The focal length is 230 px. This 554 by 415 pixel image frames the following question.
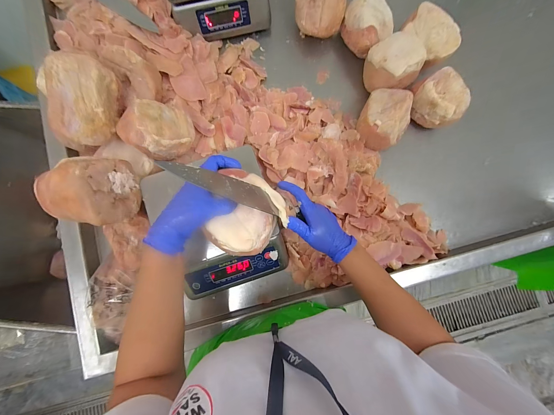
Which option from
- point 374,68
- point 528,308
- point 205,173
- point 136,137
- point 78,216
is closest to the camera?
point 205,173

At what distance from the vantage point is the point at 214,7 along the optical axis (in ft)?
1.78

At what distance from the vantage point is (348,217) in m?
0.53

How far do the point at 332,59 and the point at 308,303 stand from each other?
60.5 centimetres

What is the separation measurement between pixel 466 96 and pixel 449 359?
1.818 ft

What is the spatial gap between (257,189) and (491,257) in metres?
0.52

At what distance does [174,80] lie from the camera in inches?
20.70

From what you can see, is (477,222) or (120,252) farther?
(477,222)

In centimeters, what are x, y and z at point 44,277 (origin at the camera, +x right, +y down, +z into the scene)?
(-92.4, 27.8, 93.2)

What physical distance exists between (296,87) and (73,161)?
1.606 feet

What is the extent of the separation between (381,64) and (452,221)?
40.8cm

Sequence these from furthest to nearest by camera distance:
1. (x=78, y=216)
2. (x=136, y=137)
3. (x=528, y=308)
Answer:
(x=528, y=308)
(x=136, y=137)
(x=78, y=216)

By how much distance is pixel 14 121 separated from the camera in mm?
885

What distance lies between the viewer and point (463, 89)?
54.2 cm

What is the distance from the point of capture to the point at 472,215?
0.57 meters

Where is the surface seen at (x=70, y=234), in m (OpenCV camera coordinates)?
(-0.422, 0.055, 0.480)

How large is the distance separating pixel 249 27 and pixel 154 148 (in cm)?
40.0

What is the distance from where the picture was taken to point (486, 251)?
49.1 centimetres

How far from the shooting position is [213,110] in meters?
0.57

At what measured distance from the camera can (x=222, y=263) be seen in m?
0.46

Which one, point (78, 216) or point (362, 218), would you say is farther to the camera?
point (362, 218)

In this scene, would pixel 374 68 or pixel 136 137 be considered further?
pixel 374 68

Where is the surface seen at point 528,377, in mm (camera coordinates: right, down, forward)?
(1316, 892, 1229)
